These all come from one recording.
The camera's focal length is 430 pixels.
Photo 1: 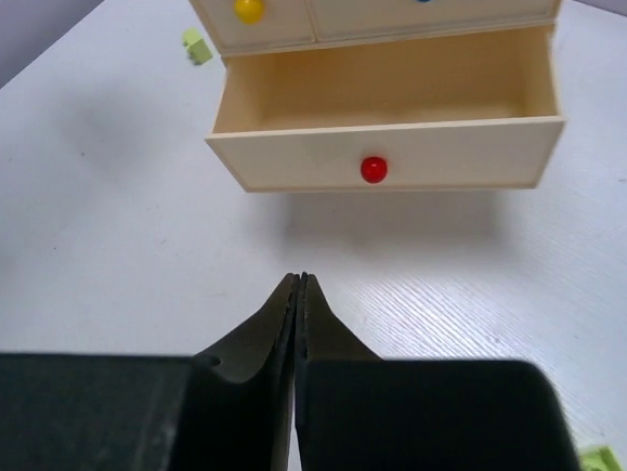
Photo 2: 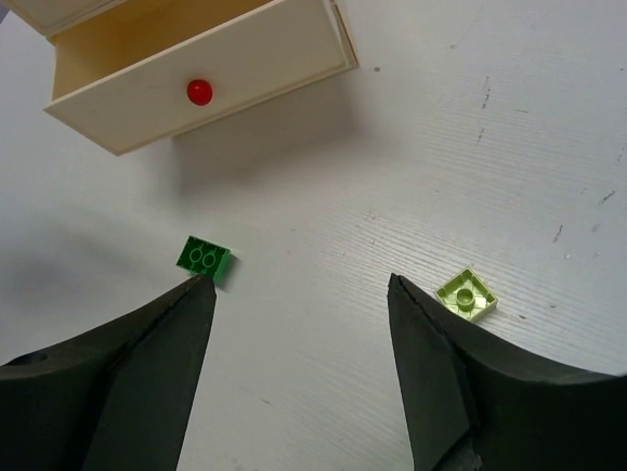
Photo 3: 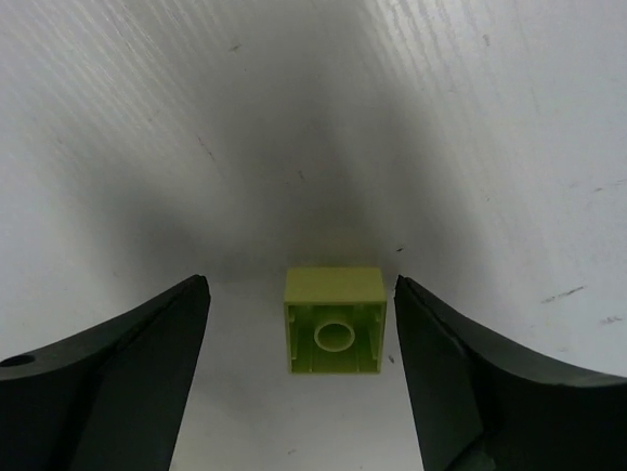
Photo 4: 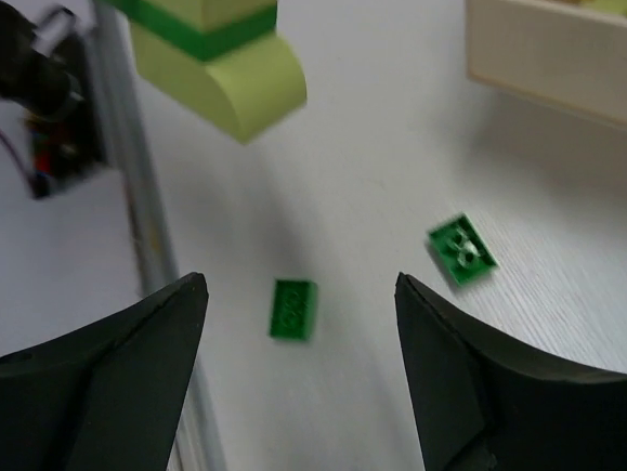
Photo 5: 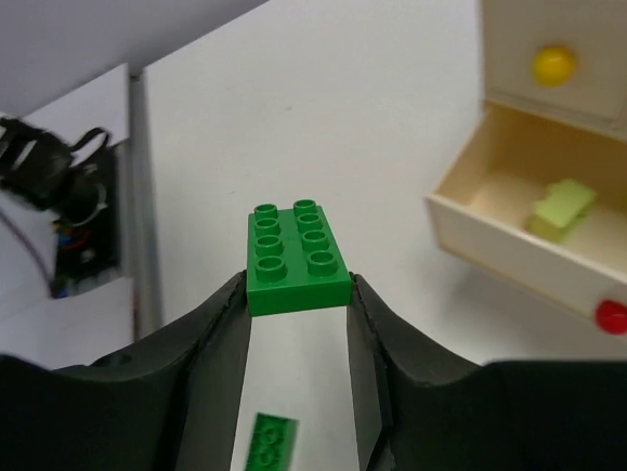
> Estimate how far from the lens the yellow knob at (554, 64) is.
20.0 cm
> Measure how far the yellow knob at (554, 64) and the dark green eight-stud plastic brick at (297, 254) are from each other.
16.1 cm
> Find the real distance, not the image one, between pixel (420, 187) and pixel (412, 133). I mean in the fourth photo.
5.4 cm
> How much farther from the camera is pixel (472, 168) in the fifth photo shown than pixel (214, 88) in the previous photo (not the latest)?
16.3 cm
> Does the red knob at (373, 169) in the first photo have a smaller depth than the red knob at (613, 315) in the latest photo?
no
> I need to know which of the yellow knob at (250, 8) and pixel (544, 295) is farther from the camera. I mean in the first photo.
pixel (544, 295)
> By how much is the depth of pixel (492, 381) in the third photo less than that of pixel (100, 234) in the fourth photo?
39.1 cm
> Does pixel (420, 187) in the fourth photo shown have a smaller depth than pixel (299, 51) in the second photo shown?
no
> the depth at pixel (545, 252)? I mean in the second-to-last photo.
31.3 cm
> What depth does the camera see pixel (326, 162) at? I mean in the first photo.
30.1 cm
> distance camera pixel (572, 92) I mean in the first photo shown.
41.4 cm
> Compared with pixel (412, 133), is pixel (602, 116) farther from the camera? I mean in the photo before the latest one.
no
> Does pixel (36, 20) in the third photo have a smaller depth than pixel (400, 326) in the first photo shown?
yes
